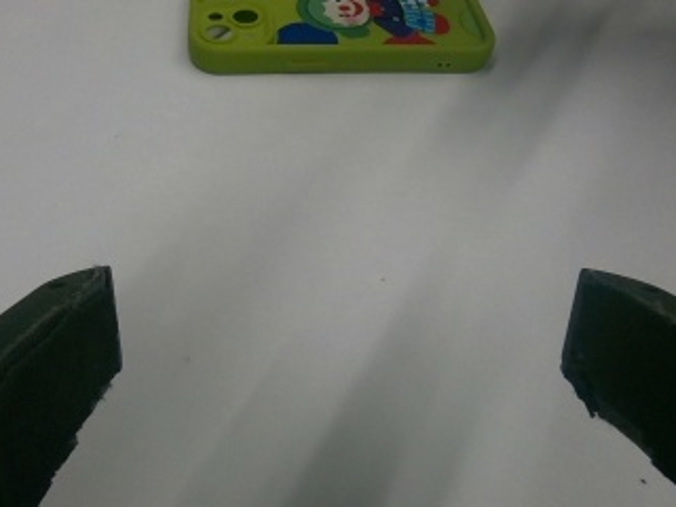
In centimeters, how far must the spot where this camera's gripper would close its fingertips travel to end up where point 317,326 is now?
4.5

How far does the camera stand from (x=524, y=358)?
6.24 inches

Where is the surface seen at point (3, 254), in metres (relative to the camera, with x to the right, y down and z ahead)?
(-0.118, 0.000, 0.150)

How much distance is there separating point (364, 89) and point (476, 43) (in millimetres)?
62

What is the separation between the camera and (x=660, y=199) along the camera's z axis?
0.675 feet

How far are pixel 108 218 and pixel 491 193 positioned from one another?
15.1 cm

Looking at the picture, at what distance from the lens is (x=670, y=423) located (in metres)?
0.073

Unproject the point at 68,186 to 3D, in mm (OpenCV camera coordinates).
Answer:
(-104, -26, 168)

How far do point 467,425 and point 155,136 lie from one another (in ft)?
0.529

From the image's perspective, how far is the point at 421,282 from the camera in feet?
0.550

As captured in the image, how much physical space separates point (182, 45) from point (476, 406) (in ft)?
0.675

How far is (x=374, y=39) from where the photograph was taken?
22.1 centimetres

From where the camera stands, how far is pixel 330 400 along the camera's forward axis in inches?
5.56

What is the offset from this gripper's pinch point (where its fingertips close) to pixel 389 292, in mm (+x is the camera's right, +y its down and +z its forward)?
(17, 7, 51)

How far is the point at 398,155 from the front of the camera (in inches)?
7.82

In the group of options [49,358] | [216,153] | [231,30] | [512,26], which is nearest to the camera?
[49,358]

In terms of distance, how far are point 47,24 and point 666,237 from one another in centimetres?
29.9

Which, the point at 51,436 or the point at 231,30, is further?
the point at 231,30

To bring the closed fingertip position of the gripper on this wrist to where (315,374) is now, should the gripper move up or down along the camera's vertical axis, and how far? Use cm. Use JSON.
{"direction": "down", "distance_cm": 3.2}

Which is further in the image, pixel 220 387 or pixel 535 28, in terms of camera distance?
pixel 535 28

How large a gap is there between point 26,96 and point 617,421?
236mm

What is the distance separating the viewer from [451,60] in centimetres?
22.6

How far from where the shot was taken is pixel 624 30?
0.271m

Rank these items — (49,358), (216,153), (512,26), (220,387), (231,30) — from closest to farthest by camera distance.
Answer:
(49,358)
(220,387)
(216,153)
(231,30)
(512,26)

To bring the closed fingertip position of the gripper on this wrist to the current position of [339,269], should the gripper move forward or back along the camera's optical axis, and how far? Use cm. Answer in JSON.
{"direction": "forward", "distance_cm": 5.2}

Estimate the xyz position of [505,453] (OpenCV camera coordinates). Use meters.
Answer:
(0.050, 0.060, 0.141)

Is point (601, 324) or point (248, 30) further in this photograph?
point (248, 30)
